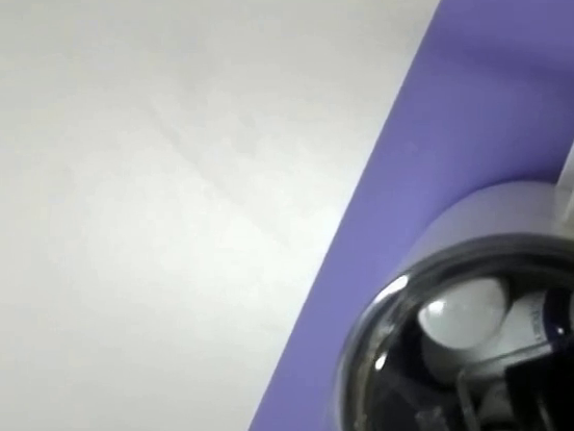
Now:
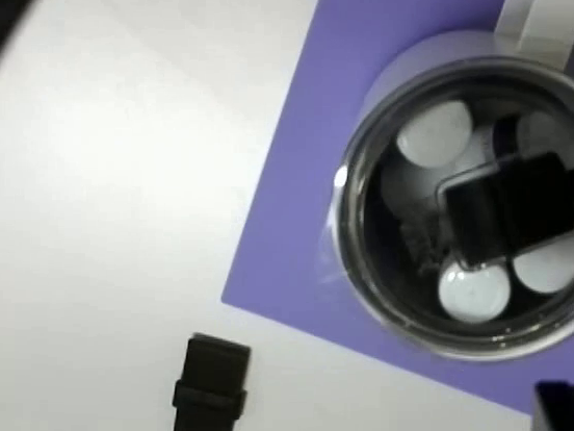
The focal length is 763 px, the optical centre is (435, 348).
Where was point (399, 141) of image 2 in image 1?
[420, 318]
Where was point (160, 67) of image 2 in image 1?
[208, 195]
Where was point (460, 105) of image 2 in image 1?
[493, 282]
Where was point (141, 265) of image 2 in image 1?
[167, 393]
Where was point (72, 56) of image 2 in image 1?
[122, 178]
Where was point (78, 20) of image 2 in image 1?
[132, 143]
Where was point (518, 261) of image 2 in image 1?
out of view
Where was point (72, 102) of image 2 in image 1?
[117, 222]
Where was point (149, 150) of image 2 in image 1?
[188, 277]
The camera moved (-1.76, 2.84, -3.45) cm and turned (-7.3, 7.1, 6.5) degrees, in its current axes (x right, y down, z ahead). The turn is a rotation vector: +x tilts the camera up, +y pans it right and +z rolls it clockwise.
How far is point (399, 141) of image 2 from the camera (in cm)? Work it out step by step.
Same point in image 1: (420, 318)
Lens distortion: small
Corrected for the turn = (420, 318) rotated by (7.3, -7.1, -6.5) degrees = (315, 226)
Shift in y = 226 - 141 = 85 px
Pixels from centre = 226 - 348 = -122 px
Depth = (focal length * move down - pixels from centre * move ahead) / shift = (763 * 2.84 - (-122) * (-3.45)) / 85 = (2166.92 - 420.9) / 85 = 1746.02 / 85 = 20.5 cm
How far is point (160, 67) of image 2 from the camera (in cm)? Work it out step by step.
Same point in image 1: (208, 195)
Lens distortion: small
Corrected for the turn = (208, 195) rotated by (7.3, -7.1, -6.5) degrees = (68, 116)
Shift in x = 68 - 160 = -92 px
Pixels from centre = 68 - 435 = -367 px
Depth = (focal length * move right - pixels from centre * move ahead) / shift = (763 * (-1.76) - (-367) * (-3.45)) / (-92) = (-1342.88 - 1266.15) / (-92) = -2609.03 / (-92) = 28.4 cm
